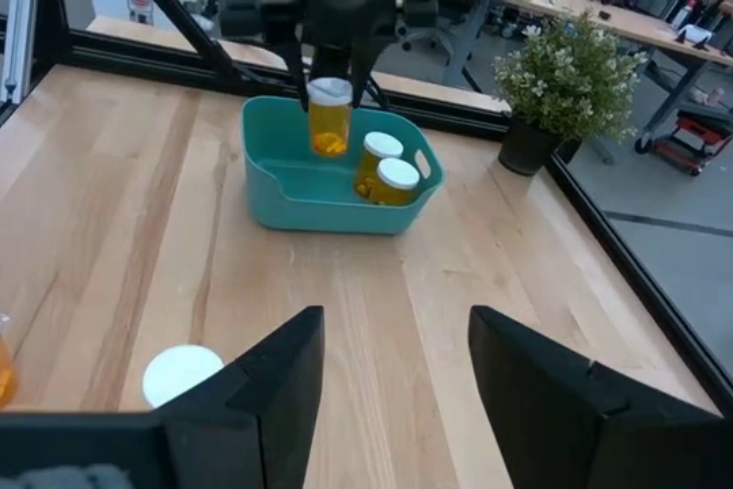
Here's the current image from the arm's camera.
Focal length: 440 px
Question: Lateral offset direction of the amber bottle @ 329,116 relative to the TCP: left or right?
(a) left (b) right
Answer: a

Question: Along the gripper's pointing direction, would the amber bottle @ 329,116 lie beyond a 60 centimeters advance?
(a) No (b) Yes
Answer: a

